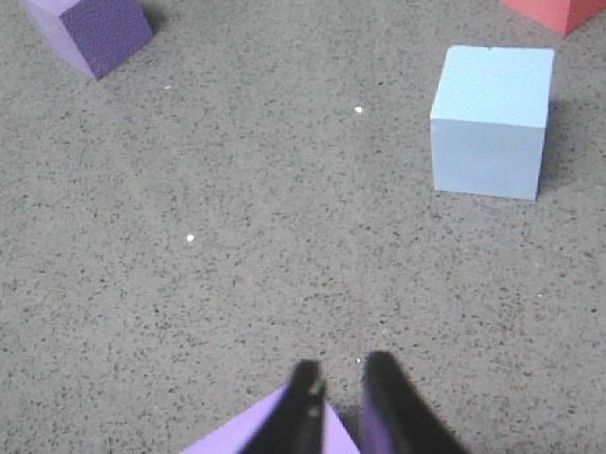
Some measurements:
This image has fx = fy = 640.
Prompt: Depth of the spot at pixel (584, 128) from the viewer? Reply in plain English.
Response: 39.3 cm.

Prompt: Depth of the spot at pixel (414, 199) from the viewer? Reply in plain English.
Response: 38.7 cm.

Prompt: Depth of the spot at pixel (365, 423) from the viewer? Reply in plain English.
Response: 10.8 cm.

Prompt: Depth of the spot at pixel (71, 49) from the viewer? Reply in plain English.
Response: 49.9 cm.

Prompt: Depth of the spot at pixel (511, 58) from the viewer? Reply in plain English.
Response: 35.6 cm.

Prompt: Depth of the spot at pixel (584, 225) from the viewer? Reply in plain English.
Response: 35.3 cm.

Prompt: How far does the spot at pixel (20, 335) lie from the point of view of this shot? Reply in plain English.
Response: 38.5 cm, roughly.

